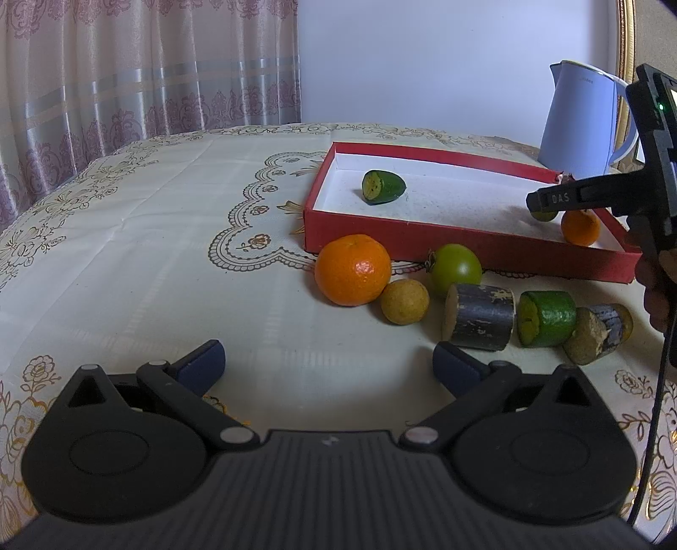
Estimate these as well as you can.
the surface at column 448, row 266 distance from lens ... 7 inches
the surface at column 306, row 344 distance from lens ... 6 inches
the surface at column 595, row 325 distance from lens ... 5 inches
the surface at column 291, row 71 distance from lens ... 44 inches
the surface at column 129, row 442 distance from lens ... 2 inches
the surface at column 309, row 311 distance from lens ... 7 inches
